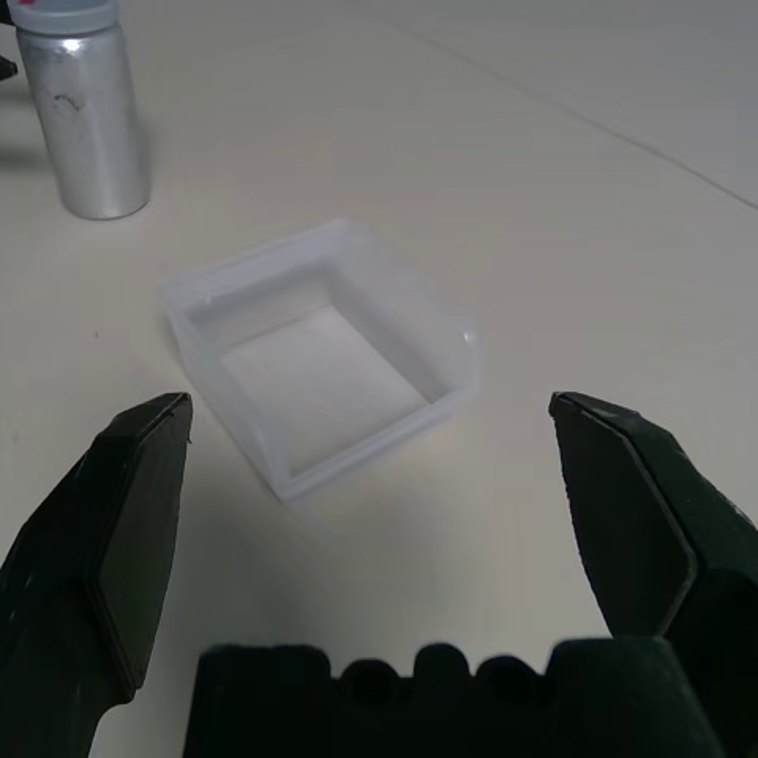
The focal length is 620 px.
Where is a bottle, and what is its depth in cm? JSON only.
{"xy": [73, 48], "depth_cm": 29.0}
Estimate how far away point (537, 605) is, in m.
0.206
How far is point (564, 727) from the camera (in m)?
0.055
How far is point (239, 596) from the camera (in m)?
0.206
